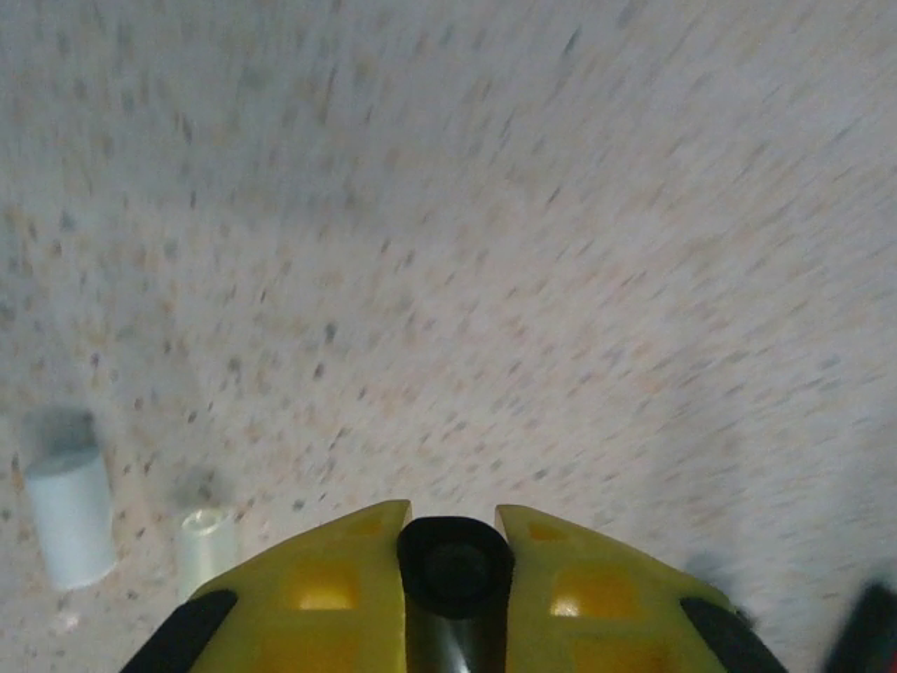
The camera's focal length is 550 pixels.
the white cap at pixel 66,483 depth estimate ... 13.5 centimetres
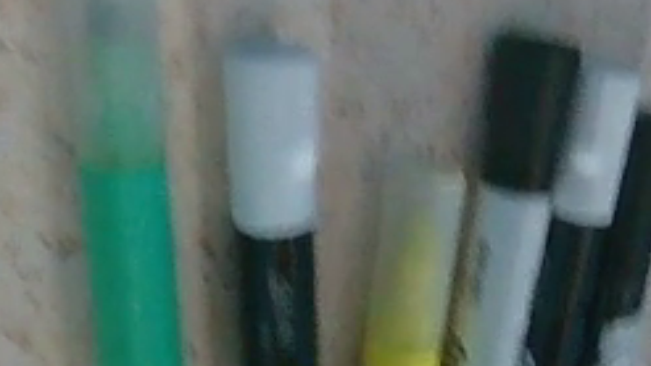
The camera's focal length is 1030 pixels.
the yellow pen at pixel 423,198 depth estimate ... 19.9 centimetres
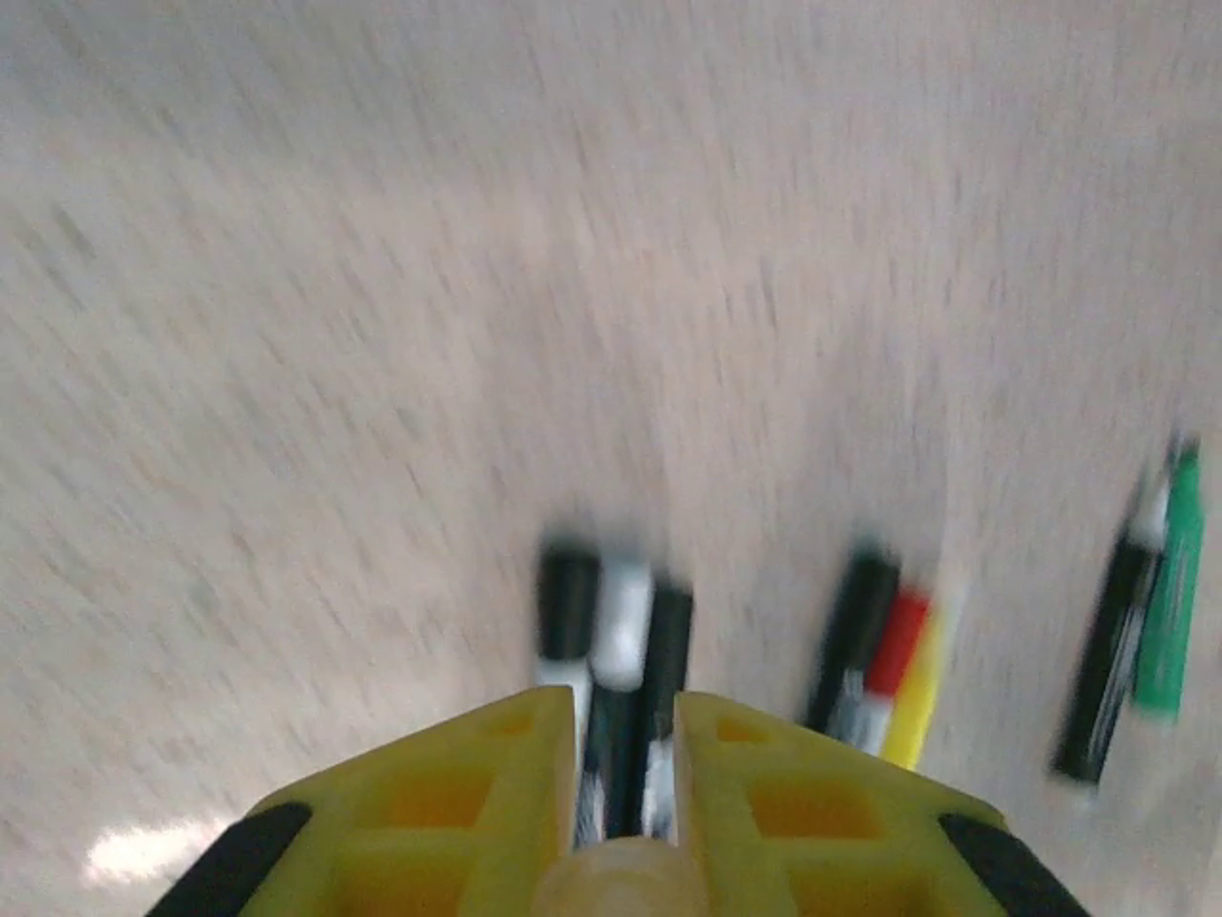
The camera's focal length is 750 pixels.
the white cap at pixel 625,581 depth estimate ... 20.8 centimetres
